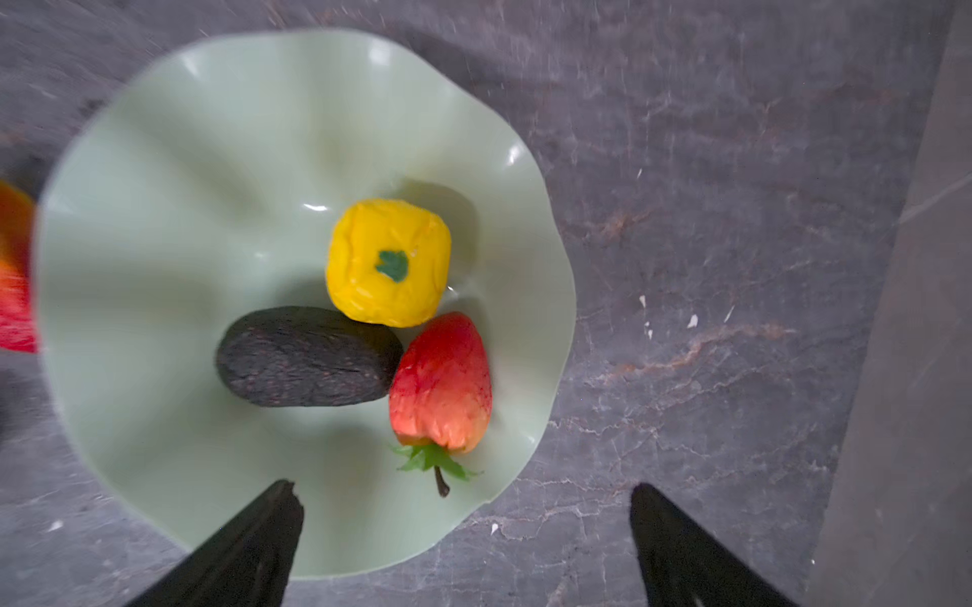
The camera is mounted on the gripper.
Q1. Is the yellow fruit located at (393, 241) less than 0.03 m wide? True or false?
A1. False

Q2. The yellow fruit located at (393, 241) stays where it is. Does the pale mint-green wavy-rimmed bowl located at (204, 186) need to be moved left or right to reach it?
A2. Right

Q3. If the strawberry located at (440, 397) were picked up and set down at the pale mint-green wavy-rimmed bowl located at (204, 186), which way would it have moved across the image: left or right?
A3. Left

Q4. To put the yellow fruit located at (393, 241) at the strawberry located at (440, 397), which way in the frame must it move? Answer with up or down.
A4. Down

